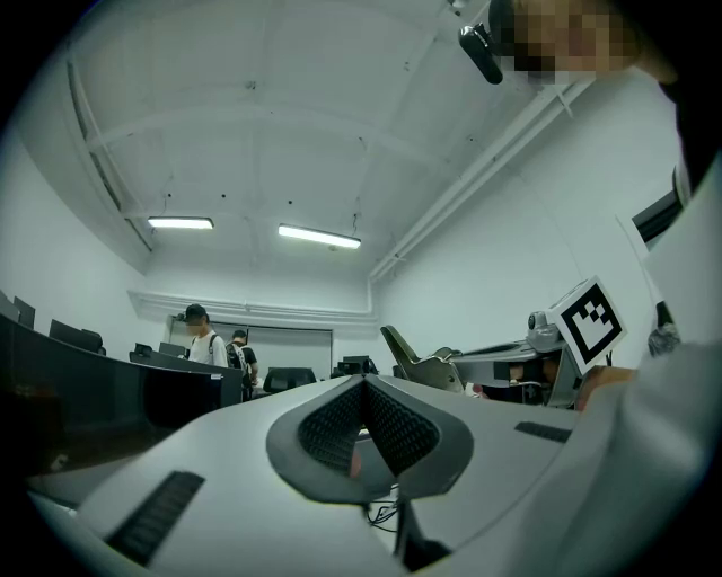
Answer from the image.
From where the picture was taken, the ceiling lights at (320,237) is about 8 feet away.
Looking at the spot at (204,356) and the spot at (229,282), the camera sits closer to the spot at (204,356).
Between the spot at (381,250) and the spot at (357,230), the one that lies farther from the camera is the spot at (381,250).
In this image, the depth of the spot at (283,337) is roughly 11 feet.
